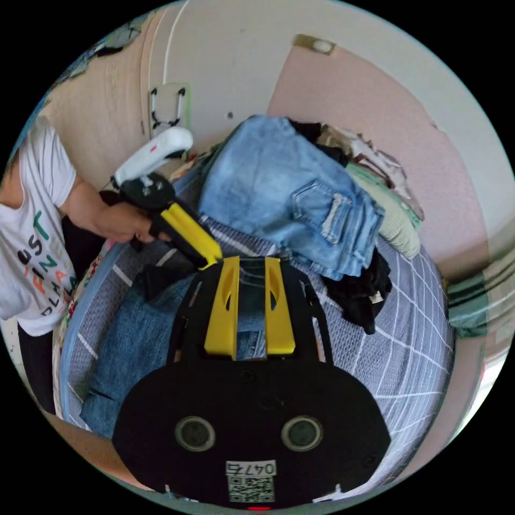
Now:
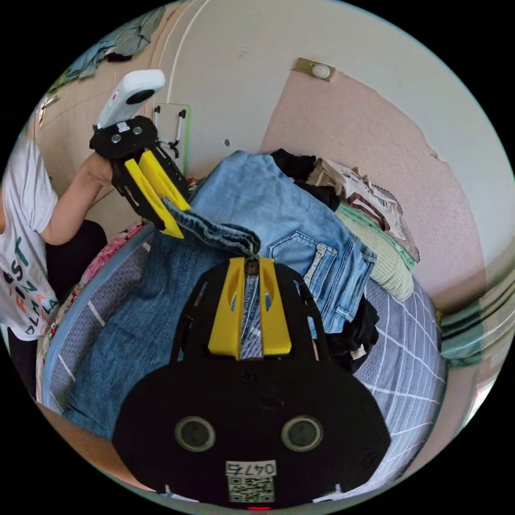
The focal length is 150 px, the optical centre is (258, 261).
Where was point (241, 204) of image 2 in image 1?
[264, 156]
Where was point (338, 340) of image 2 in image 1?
[358, 283]
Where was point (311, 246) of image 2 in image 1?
[328, 195]
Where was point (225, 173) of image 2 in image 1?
[248, 131]
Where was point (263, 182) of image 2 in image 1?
[282, 139]
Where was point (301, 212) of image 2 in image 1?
[317, 165]
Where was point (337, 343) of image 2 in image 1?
[357, 285]
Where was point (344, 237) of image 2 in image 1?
[355, 189]
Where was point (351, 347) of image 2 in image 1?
[369, 290]
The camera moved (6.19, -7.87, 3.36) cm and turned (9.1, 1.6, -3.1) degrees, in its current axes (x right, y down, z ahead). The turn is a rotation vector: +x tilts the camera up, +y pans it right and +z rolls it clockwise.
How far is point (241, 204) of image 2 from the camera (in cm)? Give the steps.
In image 1: (264, 156)
Lens distortion: too large to triangulate
Depth ≈ 34.8 cm
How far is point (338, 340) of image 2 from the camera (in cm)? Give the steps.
In image 1: (358, 283)
Lens distortion: too large to triangulate
Depth ≈ 35.6 cm
